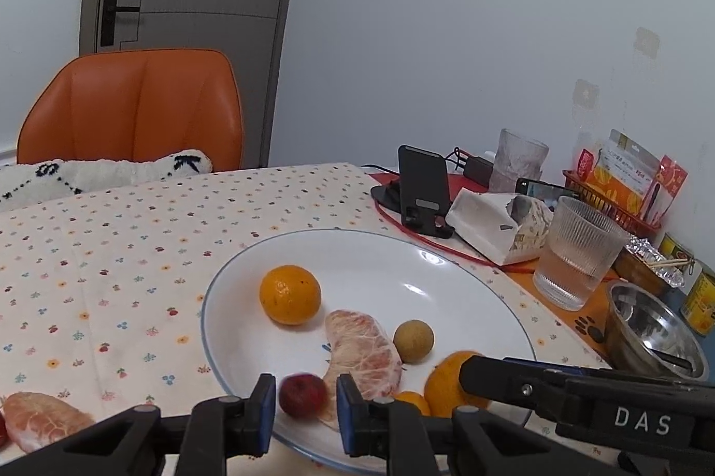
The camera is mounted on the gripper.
Question: Please determine how far apart the small orange at <290, 290> and the peeled pomelo segment at <37, 419> are. Use cm.
Answer: 16.3 cm

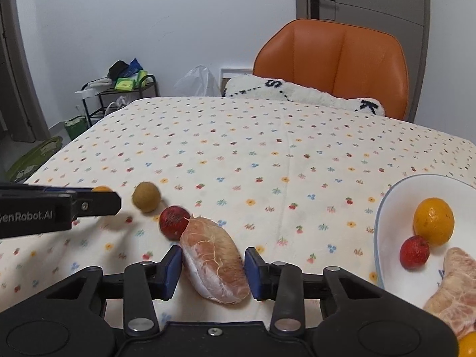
Question: Please determine how far apart the white plate at <415, 287> and the peeled segment at <212, 259> are. Use cm.
Answer: 14.6 cm

